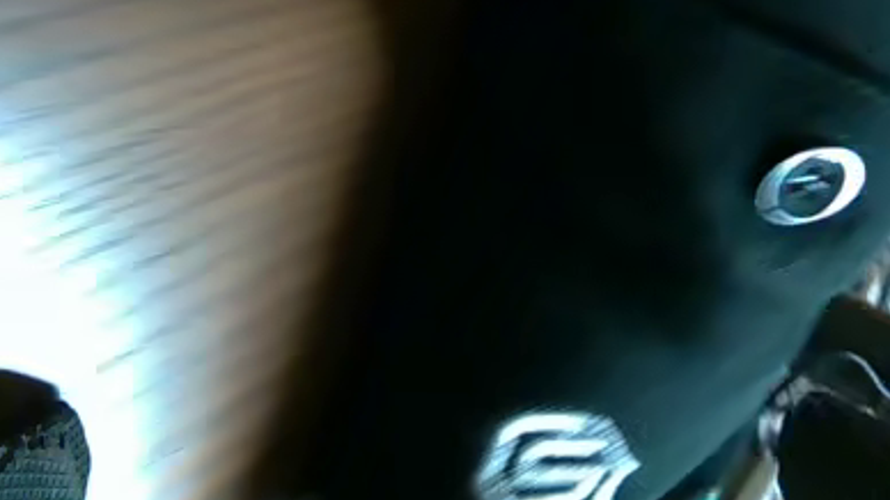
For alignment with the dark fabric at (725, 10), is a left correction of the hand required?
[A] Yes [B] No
[B] No
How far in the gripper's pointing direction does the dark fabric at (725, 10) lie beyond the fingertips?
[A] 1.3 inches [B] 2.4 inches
[A] 1.3 inches
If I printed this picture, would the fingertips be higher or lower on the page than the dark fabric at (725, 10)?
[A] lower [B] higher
[A] lower
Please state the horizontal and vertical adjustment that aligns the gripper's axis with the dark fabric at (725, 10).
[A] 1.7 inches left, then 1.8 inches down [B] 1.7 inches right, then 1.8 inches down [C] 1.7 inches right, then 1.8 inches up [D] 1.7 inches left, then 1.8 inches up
[C] 1.7 inches right, then 1.8 inches up
